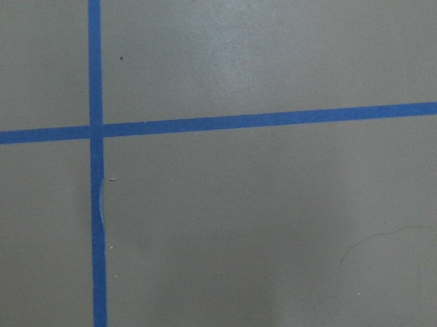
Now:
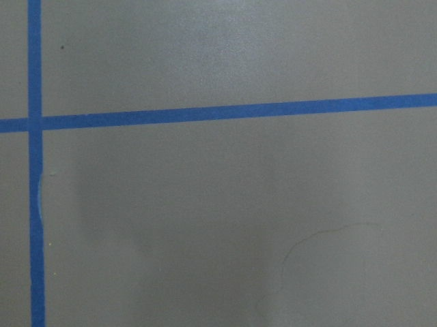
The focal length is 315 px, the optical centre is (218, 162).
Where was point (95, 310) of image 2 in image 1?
[155, 313]
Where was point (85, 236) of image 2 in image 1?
[144, 239]
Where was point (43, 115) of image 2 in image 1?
[103, 123]
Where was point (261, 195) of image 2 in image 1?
[315, 199]
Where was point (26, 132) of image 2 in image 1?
[88, 139]
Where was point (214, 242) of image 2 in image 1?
[270, 245]
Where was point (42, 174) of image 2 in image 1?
[103, 180]
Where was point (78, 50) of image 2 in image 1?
[136, 61]
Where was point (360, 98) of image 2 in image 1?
[410, 103]
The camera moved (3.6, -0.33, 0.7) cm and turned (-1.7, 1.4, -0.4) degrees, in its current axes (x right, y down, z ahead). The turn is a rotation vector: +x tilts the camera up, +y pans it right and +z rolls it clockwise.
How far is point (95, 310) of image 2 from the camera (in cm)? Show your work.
Same point in image 1: (155, 313)
Lens distortion: small
Without the rotation = (155, 313) rotated by (1.7, -1.4, 0.4) degrees = (147, 302)
Disparity in x = 147 - 95 = 52 px
Pixels from centre = 147 - 218 = -71 px
Depth = (focal length * move right - pixels from centre * move ahead) / disparity = (315 * 3.6 - (-71) * 0.7) / 52 = (1134 - (-49.7)) / 52 = 1183.7 / 52 = 22.8 cm
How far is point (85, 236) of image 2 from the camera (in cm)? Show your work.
Same point in image 1: (144, 239)
Lens distortion: small
Without the rotation = (144, 239) rotated by (1.7, -1.4, 0.4) degrees = (136, 229)
Disparity in x = 136 - 85 = 51 px
Pixels from centre = 136 - 218 = -82 px
Depth = (focal length * move right - pixels from centre * move ahead) / disparity = (315 * 3.6 - (-82) * 0.7) / 51 = (1134 - (-57.4)) / 51 = 1191.4 / 51 = 23.4 cm
